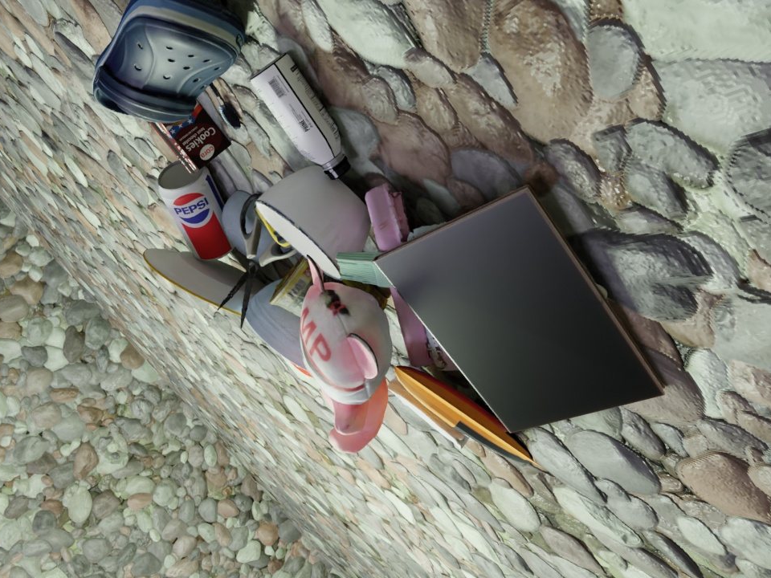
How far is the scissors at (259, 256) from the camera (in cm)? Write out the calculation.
Edges: (248, 192), (242, 326)
Actual size across the line of sight: about 15.9 cm
Size in pixels = sqrt((248 - 242)^2 + (326 - 192)^2) = 134 px
Focal length: about 740 px
Distance from the camera = focal length * actual size / size in pixels = 740 * 15.9 / 134 = 87.8 cm
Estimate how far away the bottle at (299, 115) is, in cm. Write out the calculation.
Edges: (268, 64), (341, 175)
Actual size across the line of sight: about 11.9 cm
Size in pixels = sqrt((341 - 268)^2 + (175 - 64)^2) = 133 px
Distance from the camera = focal length * actual size / size in pixels = 740 * 11.9 / 133 = 66.2 cm
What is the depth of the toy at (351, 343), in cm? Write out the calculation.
Edges: (344, 284), (344, 452)
Actual size across the line of sight: about 16.5 cm
Size in pixels = 452 - 284 = 168 px
Distance from the camera = focal length * actual size / size in pixels = 740 * 16.5 / 168 = 72.7 cm
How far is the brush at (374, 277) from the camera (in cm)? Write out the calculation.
Edges: (336, 256), (606, 296)
Actual size across the line of sight: about 22.0 cm
Size in pixels = sqrt((606 - 336)^2 + (296 - 256)^2) = 273 px
Distance from the camera = focal length * actual size / size in pixels = 740 * 22.0 / 273 = 59.6 cm
